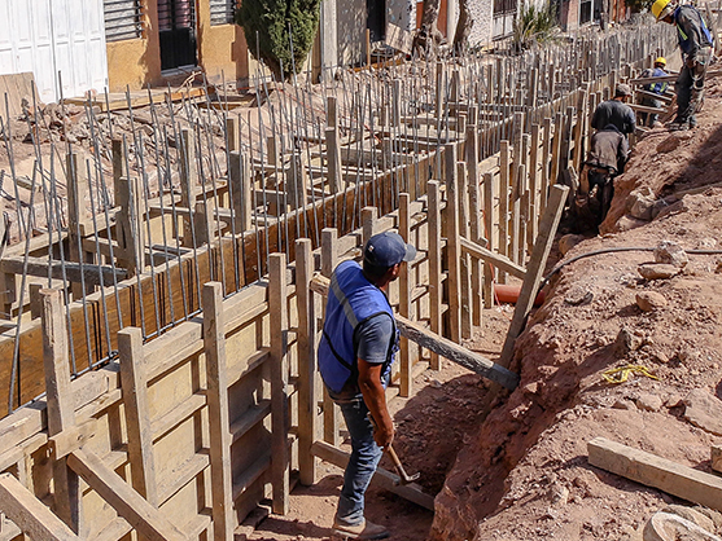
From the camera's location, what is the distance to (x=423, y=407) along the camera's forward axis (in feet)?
21.9

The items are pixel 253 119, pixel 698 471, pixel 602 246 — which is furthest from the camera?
pixel 253 119

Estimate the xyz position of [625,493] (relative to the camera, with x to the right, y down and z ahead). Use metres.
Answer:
(1.01, 0.88, 4.00)

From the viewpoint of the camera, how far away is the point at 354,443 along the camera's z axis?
202 inches

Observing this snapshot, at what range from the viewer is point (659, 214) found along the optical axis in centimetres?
928

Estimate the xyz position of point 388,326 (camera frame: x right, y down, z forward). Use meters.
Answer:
(0.11, 0.27, 4.64)

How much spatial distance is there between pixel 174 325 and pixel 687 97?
10.0m

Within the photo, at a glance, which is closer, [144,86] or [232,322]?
[232,322]

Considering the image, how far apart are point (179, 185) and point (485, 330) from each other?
3.03 metres

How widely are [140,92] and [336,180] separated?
297 inches

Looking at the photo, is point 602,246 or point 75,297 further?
point 602,246

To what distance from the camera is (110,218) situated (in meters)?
5.88

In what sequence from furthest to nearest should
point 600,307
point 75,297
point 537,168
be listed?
1. point 537,168
2. point 600,307
3. point 75,297

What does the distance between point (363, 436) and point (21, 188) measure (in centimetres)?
445

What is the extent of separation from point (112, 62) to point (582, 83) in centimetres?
639

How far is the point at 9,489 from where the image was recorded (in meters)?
3.00

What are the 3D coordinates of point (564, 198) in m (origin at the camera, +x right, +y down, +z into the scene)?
(1.31, -0.49, 6.53)

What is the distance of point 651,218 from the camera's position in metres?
9.52

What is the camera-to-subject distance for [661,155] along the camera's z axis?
1183 cm

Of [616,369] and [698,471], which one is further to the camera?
[616,369]

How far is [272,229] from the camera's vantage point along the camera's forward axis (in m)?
5.77

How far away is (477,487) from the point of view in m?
5.24

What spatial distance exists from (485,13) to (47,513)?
85.1 feet
